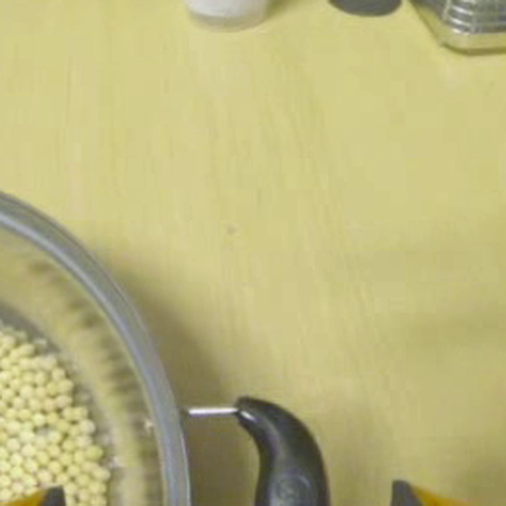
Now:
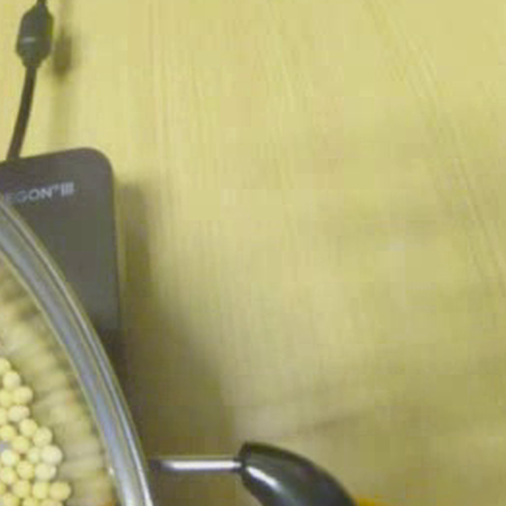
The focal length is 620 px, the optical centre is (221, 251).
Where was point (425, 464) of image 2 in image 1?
out of view
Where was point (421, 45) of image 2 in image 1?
out of view
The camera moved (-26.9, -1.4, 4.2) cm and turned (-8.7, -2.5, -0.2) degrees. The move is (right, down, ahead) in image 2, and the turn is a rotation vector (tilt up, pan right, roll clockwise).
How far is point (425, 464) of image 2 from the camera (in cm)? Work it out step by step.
In image 1: out of view, so can't triangulate
Estimated depth ≈ 21.3 cm
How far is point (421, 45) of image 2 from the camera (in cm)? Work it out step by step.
In image 1: out of view, so can't triangulate
Estimated depth ≈ 30.2 cm
